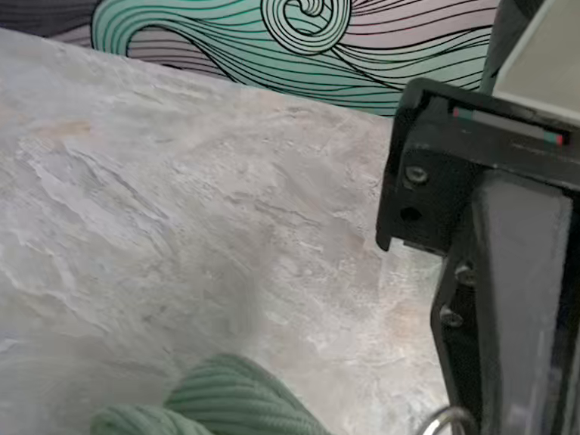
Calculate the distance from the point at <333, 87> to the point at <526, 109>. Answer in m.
0.615
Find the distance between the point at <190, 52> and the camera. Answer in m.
0.737
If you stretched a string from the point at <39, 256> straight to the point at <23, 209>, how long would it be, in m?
0.058
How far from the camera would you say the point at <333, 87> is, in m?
0.723
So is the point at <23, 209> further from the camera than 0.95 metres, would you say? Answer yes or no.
no
